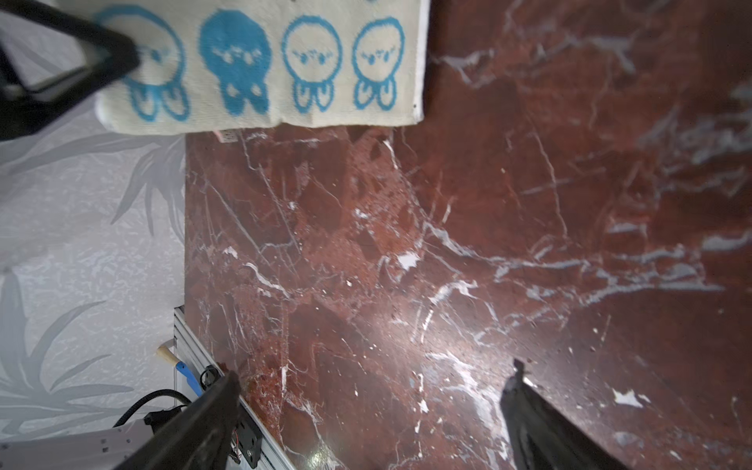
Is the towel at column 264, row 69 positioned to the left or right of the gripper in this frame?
Left.
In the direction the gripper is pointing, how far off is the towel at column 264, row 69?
183 mm.
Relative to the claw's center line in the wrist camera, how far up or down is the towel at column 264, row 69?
104 mm up.
